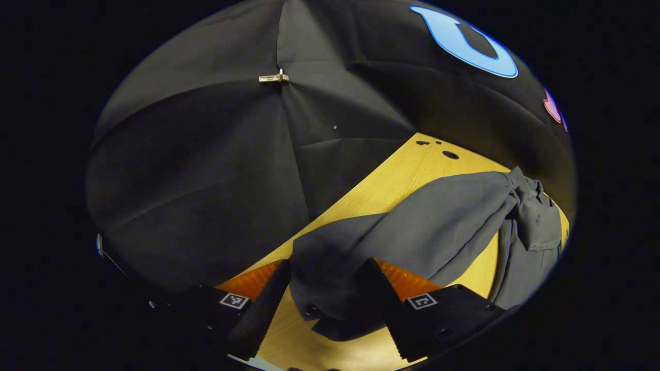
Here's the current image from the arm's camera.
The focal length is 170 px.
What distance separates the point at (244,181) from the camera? I'd say 46.8cm.
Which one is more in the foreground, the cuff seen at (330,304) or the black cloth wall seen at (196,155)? The cuff is nearer.
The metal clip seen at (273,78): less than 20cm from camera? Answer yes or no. no
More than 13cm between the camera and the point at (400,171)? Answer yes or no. yes
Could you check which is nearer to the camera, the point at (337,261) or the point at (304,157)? It's the point at (337,261).
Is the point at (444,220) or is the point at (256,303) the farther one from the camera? The point at (444,220).
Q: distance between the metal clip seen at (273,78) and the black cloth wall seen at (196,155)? About 34.3cm, straight-line.
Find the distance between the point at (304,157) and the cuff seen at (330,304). My estimate is 49.0cm.
